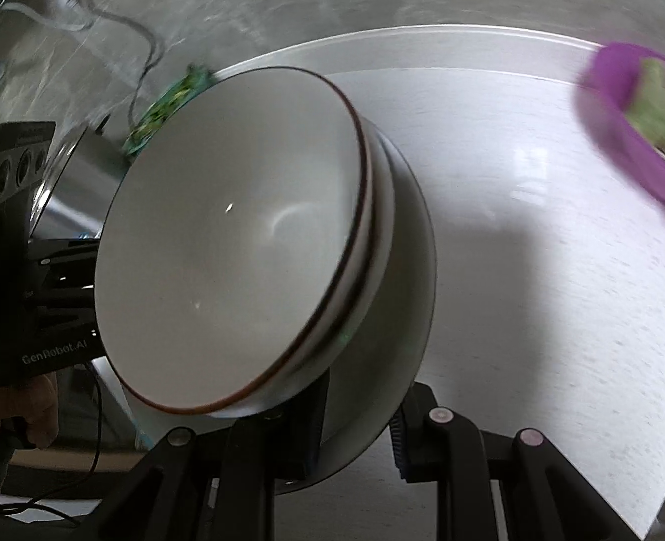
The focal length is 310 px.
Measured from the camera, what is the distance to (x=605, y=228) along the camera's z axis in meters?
0.161

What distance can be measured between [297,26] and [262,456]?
1.425 ft

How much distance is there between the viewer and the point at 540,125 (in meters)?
0.209

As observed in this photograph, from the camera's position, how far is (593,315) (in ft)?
0.490

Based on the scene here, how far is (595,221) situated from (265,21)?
1.443ft

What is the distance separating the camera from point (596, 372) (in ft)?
0.447

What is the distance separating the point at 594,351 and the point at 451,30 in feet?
1.083

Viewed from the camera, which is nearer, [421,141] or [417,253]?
[417,253]

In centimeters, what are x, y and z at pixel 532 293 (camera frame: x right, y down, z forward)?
(13.5, 1.5, 17.5)

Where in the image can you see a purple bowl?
(616, 138)

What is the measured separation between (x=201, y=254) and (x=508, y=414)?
0.196 m

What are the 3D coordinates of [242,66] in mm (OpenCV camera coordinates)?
(-140, -306, 371)

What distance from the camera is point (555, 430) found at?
137mm

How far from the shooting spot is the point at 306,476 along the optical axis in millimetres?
64

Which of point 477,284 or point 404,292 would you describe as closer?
point 404,292

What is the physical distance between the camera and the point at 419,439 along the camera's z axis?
6.9 centimetres

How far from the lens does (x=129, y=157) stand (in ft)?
1.282

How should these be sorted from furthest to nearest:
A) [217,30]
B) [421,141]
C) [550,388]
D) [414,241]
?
[217,30], [421,141], [550,388], [414,241]
